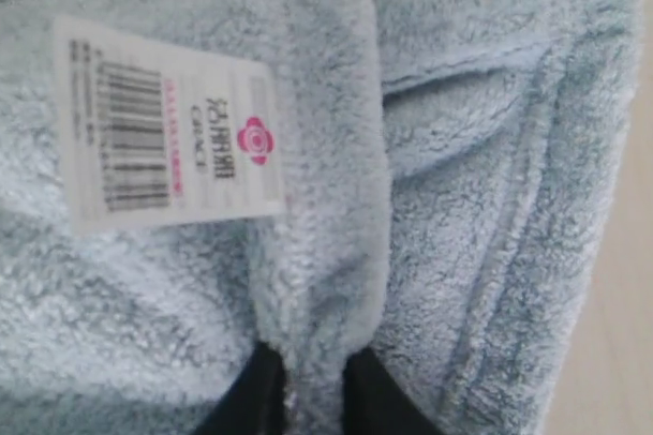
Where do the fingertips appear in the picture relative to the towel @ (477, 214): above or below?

In the picture, the fingertips are below the towel @ (477, 214).

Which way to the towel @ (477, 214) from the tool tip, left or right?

Going by the photo, right.

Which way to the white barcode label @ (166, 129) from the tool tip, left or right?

Going by the photo, left.

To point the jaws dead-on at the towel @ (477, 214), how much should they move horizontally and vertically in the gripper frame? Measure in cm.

Move the gripper 3.9 cm to the right and 3.3 cm up.

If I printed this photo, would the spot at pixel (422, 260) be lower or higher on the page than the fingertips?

The spot at pixel (422, 260) is higher in the photo.

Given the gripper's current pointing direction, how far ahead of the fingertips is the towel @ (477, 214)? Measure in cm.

It's 1.6 cm.

